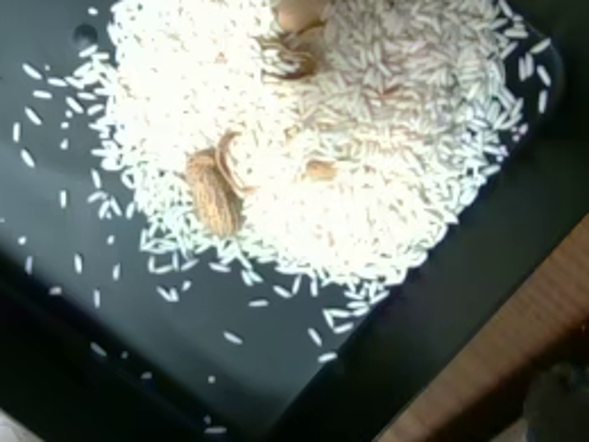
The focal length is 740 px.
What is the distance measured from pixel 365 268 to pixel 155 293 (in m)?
0.07

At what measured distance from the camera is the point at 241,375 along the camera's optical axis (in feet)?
0.82

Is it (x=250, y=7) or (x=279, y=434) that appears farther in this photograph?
(x=279, y=434)

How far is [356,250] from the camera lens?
0.24 meters

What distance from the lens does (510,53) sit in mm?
221

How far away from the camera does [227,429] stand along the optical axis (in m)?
0.26

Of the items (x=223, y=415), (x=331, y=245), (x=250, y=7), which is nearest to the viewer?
(x=250, y=7)

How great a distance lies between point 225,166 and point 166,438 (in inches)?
3.71

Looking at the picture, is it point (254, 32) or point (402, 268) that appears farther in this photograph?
point (402, 268)

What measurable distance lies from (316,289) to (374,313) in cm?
2.0

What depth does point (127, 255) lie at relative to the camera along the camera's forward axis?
237 millimetres

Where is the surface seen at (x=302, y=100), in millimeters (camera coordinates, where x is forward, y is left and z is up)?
(219, -2, 36)

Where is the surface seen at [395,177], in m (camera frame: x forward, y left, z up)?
(0.227, -0.030, 0.013)

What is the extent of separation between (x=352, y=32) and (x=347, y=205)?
0.171 feet

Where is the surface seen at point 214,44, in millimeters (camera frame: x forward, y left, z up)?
(216, 24, 53)

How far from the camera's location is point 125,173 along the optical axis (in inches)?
9.02

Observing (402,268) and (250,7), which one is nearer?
(250,7)

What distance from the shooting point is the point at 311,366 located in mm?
250

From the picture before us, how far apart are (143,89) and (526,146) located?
0.12 m

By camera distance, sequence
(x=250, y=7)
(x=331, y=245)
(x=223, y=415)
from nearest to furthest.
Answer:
(x=250, y=7)
(x=331, y=245)
(x=223, y=415)

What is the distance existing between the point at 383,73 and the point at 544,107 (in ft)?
0.16

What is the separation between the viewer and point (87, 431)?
0.22m

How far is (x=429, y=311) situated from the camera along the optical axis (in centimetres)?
22.6
